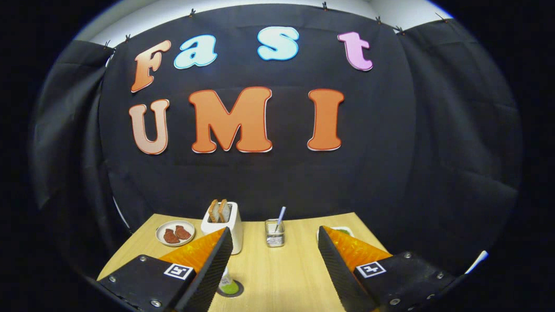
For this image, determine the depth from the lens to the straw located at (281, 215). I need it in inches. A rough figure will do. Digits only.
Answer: 25
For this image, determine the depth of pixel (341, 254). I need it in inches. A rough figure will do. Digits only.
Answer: 4
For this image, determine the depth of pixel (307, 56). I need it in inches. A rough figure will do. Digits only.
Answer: 25
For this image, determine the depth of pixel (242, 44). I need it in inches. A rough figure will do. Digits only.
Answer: 24
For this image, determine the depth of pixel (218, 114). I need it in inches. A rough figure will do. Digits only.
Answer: 27
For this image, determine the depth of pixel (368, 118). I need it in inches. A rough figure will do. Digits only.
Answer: 27
